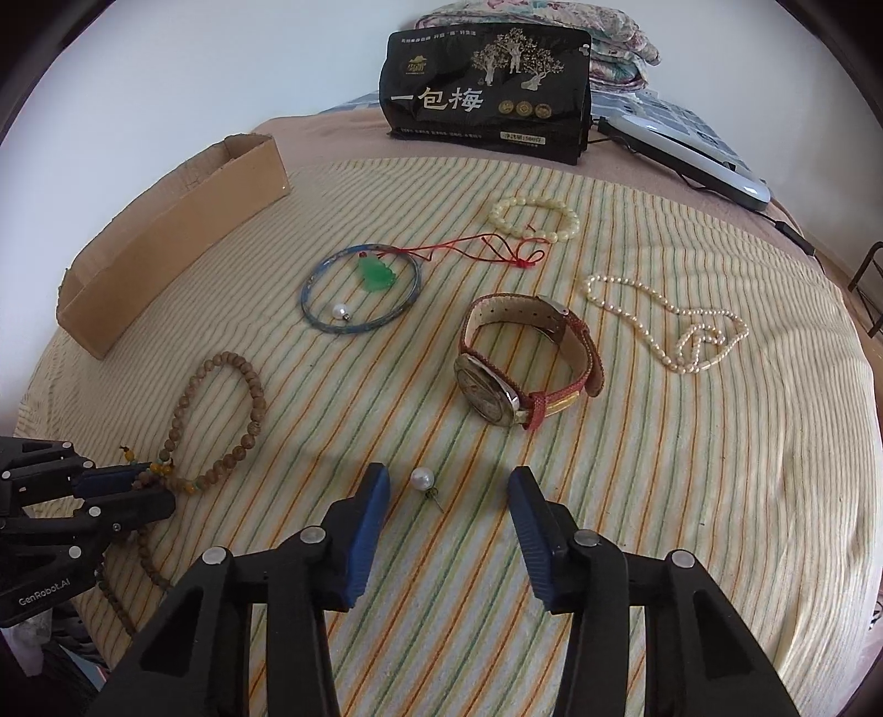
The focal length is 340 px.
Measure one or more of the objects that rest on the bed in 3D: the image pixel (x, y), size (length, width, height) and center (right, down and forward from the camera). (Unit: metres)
1. red leather wristwatch: [495, 396]; [0.062, 0.057, 0.020]; [0.033, -0.002, 0.139] m

